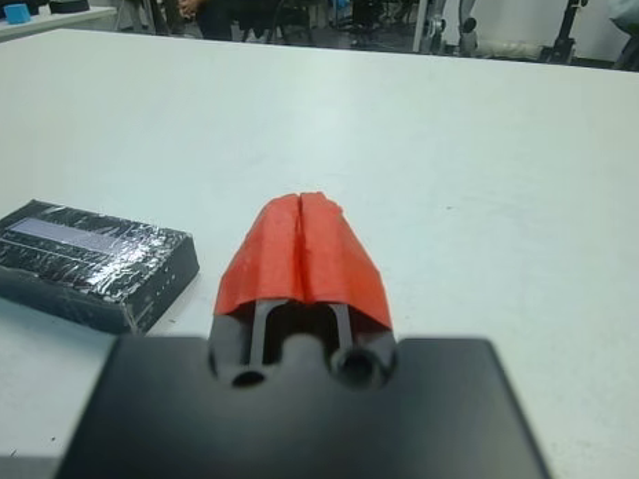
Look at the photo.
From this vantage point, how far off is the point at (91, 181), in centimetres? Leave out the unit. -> 31
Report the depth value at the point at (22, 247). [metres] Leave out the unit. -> 0.20
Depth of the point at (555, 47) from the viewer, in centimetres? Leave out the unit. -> 250
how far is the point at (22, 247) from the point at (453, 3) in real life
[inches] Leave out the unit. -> 115
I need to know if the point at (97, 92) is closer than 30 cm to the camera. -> no
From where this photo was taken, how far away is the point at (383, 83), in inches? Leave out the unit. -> 20
